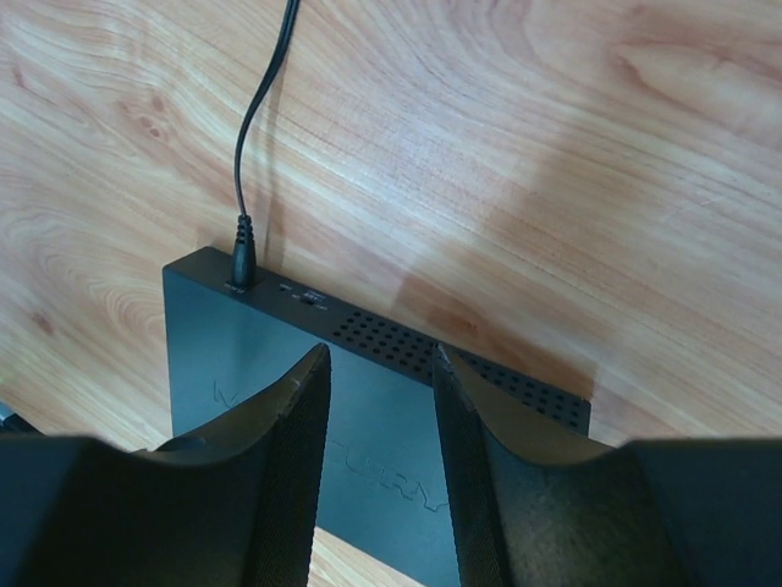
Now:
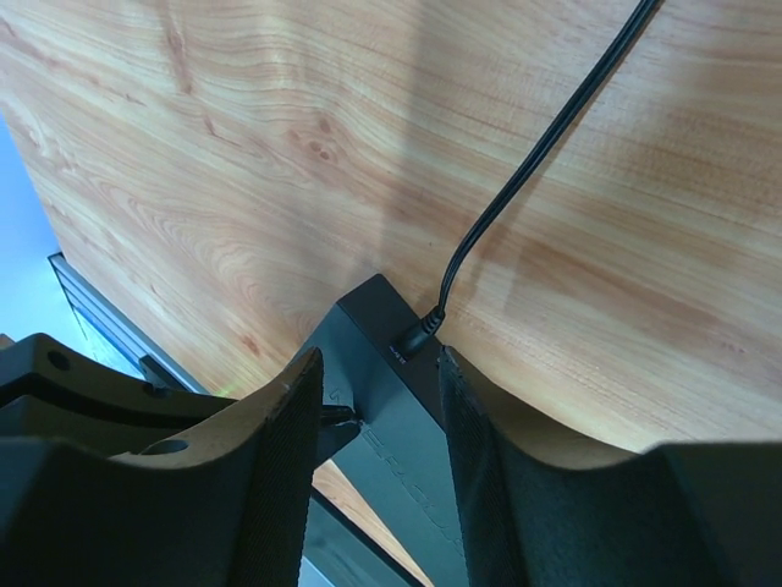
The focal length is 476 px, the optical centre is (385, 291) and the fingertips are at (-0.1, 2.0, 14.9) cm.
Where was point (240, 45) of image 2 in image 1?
[69, 3]
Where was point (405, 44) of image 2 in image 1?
[244, 49]
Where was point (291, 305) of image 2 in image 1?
[100, 279]
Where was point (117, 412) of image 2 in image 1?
out of view
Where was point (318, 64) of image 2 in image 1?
[157, 44]
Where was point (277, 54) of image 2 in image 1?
[114, 24]
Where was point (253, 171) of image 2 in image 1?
[69, 134]
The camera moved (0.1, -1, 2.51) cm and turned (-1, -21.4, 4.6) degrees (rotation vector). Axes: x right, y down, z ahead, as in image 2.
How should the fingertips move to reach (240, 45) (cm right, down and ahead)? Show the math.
Same point in image 1: (69, 3)
Lens distortion: too large to triangulate
Depth ≈ 17.9 cm
Right of the camera ≈ -5.6 cm
Down from the camera ≈ -9.4 cm
Offset = (right, down, depth) − fingertips = (-5.6, -9.4, 17.9) − (-0.1, 2.0, 14.9) = (-5.5, -11.4, 3.0) cm
Is that point where the fingertips would close? no
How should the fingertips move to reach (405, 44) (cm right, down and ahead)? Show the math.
Same point in image 1: (244, 49)
Lens distortion: small, but the parallax is too slight for a reliable depth
Depth ≈ 13.4 cm
Right of the camera = (x − centre x) × depth ÷ focal length = (405 − 385) × 13.4 ÷ 476 = 0.6 cm
Down from the camera = (y − centre y) × depth ÷ focal length = (44 − 291) × 13.4 ÷ 476 = -7.0 cm
Offset = (right, down, depth) − fingertips = (0.6, -7.0, 13.4) − (-0.1, 2.0, 14.9) = (0.7, -9.0, -1.5) cm
Is that point where the fingertips would close? no
